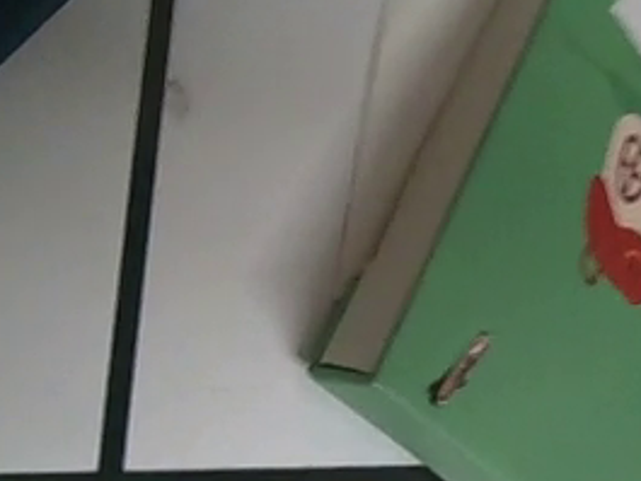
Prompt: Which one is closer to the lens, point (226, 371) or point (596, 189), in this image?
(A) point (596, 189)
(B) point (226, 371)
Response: B

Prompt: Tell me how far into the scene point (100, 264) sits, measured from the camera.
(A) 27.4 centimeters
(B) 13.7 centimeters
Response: B

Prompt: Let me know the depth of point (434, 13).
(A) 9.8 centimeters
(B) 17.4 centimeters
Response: B

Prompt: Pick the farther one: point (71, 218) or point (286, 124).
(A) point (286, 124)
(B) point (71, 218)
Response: A

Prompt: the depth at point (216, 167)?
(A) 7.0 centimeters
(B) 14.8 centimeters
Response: B

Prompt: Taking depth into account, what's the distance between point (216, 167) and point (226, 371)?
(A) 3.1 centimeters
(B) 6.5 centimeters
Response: A

